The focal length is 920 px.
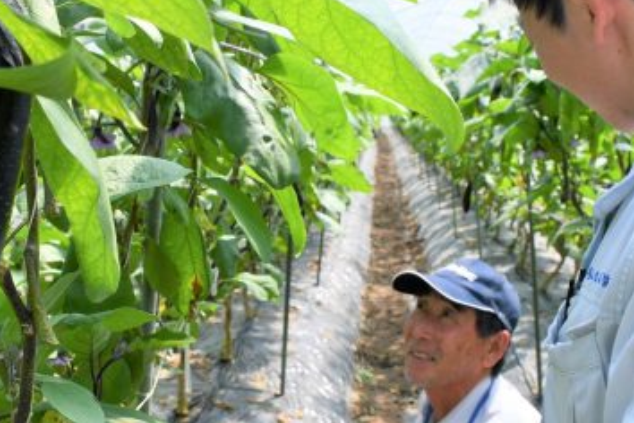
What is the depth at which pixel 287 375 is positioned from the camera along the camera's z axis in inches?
155

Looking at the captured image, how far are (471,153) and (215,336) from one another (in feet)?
11.2

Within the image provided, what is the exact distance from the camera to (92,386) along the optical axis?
3.26 ft

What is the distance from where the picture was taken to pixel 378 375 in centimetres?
489

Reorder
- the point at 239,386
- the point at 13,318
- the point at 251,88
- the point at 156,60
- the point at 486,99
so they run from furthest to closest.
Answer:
1. the point at 486,99
2. the point at 239,386
3. the point at 251,88
4. the point at 13,318
5. the point at 156,60

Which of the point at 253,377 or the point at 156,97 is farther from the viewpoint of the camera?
the point at 253,377

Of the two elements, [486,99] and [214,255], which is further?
[486,99]

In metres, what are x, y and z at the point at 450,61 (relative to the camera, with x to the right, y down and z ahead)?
(0.91, -1.02, 6.37)

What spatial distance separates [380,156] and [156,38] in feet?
66.6

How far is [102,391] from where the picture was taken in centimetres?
105

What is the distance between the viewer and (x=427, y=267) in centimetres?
746

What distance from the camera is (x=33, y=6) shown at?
0.48m

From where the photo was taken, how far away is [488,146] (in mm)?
5824

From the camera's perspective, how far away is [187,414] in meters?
3.35

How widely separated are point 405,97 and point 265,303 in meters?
4.74

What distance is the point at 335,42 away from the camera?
428mm

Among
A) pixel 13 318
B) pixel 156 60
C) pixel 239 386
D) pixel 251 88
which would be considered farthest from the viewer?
pixel 239 386

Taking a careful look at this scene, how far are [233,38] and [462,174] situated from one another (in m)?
6.78

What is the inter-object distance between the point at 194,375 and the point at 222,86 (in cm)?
318

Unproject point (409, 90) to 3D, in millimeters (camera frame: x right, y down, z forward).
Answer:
(41, -54, 411)

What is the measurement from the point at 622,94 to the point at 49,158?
0.73m

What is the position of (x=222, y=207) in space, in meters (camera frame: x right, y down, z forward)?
(-0.27, -0.01, 2.63)

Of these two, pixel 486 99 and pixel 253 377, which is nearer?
pixel 253 377
